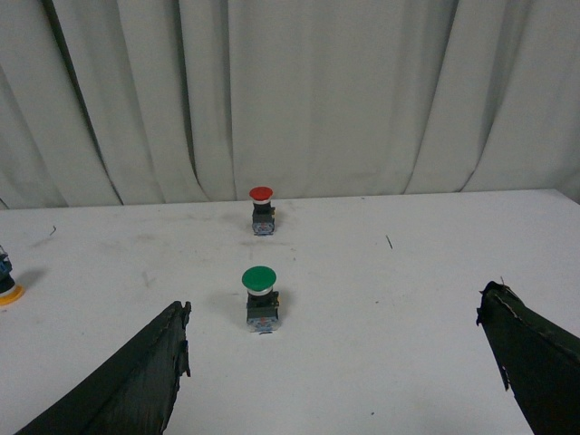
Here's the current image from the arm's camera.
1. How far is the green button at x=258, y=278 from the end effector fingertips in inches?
12.0 inches
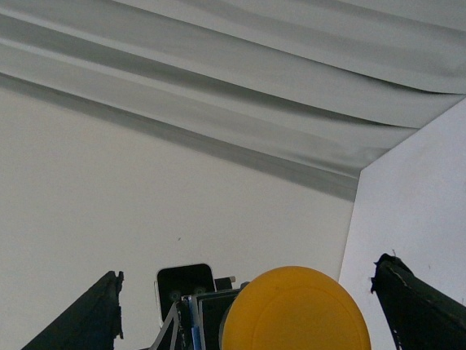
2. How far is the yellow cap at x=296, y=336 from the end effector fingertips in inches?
1.3 inches
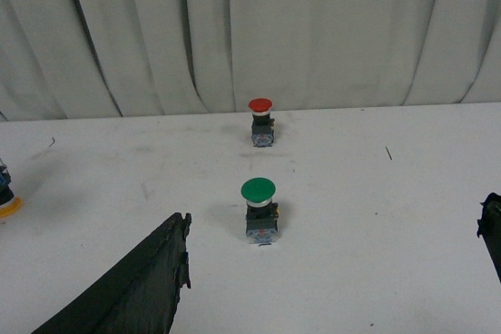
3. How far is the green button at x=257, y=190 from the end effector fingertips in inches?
12.1 inches
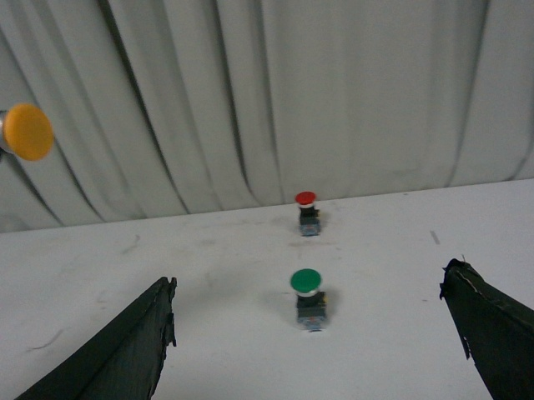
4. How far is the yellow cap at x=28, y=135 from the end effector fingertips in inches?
8.4 inches
